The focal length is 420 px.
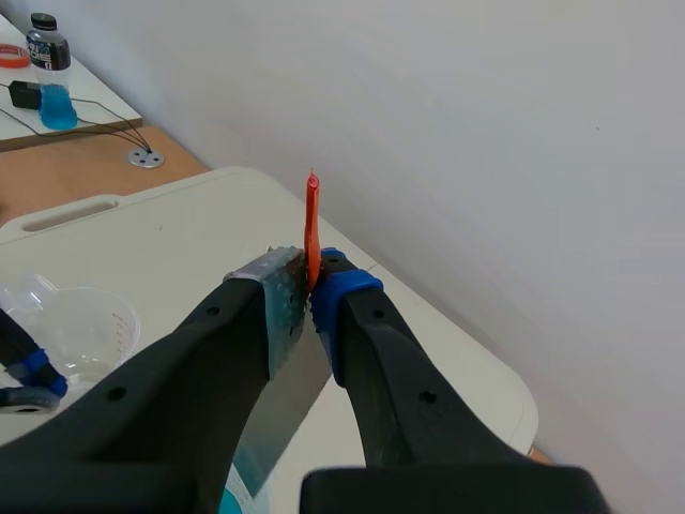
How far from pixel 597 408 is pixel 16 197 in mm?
1042

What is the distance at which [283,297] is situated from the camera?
0.112 meters

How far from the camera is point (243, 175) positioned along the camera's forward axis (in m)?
0.636

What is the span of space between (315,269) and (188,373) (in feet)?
0.177

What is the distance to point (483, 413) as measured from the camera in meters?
0.464

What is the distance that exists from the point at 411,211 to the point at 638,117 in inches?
12.86

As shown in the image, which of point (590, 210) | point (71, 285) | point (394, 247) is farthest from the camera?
point (394, 247)

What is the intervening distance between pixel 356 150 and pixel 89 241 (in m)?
0.418

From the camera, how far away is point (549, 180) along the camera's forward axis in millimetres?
540

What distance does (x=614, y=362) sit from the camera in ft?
1.914

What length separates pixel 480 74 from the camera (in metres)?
0.538

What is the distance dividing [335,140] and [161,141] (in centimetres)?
51.8

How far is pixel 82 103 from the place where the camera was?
99.3cm

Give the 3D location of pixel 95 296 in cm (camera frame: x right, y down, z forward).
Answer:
(-20.1, 3.3, 33.0)

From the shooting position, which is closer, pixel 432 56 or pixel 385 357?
pixel 385 357

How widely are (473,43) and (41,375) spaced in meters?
0.556

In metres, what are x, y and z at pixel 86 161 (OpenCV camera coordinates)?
(-0.554, -0.197, 0.873)

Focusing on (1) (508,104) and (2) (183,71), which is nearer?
(1) (508,104)

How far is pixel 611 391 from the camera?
60.3cm

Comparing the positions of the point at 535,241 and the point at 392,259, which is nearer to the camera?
the point at 535,241

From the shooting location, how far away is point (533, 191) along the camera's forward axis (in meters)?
0.557

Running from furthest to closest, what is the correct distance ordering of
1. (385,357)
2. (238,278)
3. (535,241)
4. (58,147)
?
(58,147), (535,241), (238,278), (385,357)

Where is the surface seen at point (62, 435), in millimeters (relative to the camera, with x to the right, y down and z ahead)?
(-38, 24, 55)
